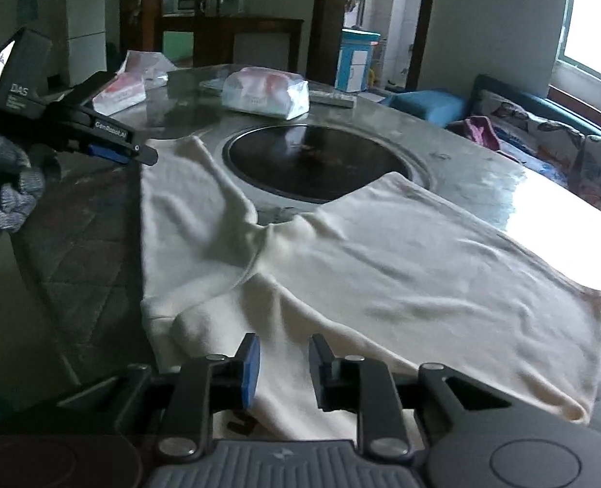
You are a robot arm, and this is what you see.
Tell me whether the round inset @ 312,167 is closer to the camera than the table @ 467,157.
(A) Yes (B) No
A
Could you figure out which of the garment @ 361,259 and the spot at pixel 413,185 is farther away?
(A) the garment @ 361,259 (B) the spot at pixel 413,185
B
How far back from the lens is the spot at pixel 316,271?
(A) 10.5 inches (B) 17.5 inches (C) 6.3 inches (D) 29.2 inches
A
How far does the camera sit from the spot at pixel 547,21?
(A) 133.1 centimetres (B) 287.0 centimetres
A
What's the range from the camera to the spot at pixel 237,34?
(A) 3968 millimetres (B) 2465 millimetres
B
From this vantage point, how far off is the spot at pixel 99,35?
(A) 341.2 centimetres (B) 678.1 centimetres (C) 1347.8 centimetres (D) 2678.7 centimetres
A
